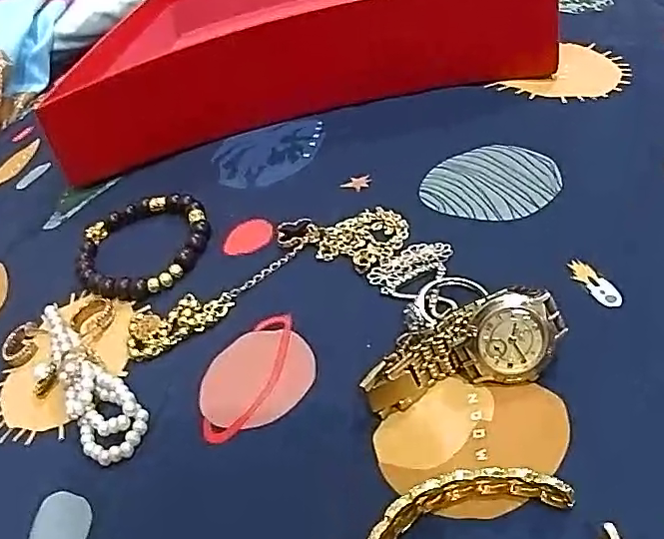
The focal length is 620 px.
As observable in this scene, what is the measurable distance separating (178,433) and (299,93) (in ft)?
0.550

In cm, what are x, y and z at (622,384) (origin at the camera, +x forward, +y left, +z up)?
(13.6, -7.0, -2.7)

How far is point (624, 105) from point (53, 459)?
0.249 meters

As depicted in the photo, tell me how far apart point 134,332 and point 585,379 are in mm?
141

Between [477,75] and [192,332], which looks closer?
[192,332]

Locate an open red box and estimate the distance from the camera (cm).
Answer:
[294,45], 26.2 cm

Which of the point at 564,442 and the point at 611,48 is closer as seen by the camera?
the point at 564,442

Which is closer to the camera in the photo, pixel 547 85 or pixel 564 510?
pixel 564 510

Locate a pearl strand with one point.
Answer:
(94, 394)

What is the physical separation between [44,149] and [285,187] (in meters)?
0.227

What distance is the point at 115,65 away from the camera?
369mm

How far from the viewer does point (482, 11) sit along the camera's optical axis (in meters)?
0.250

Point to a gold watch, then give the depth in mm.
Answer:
(493,344), 144 mm

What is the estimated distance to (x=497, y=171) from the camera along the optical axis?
0.216 m

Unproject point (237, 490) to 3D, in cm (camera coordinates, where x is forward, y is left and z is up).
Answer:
(14.5, 2.5, -5.3)

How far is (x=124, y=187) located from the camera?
28.7 centimetres

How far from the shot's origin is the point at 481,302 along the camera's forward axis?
155 mm

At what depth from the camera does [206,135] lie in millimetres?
285

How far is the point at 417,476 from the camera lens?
13.5 centimetres

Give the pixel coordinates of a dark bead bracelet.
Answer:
(144, 250)

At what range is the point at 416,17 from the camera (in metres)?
0.255
